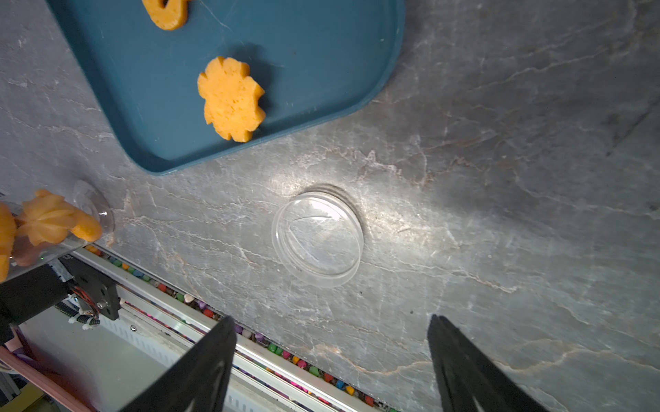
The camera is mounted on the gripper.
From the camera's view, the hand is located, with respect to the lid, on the right.
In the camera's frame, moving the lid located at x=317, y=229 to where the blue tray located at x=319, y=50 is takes 0.00 meters right, 0.09 meters up and 0.04 meters back.
